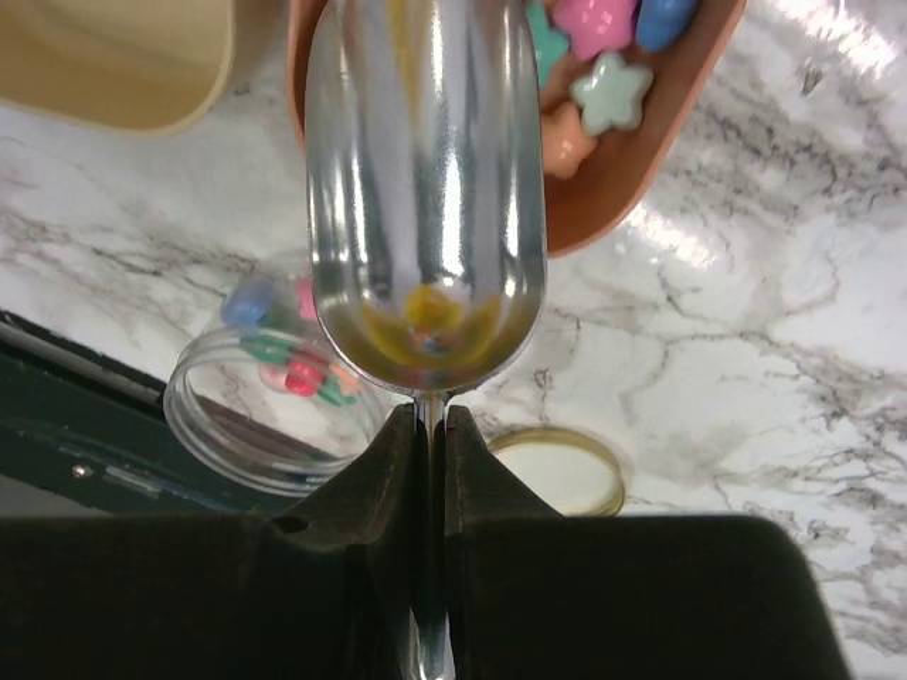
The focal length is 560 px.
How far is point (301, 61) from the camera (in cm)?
14.4
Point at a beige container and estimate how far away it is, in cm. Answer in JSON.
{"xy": [139, 67], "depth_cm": 18.0}
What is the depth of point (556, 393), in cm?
26.8
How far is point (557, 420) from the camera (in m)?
0.280
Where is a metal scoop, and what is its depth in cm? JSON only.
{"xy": [427, 191], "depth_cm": 13.0}
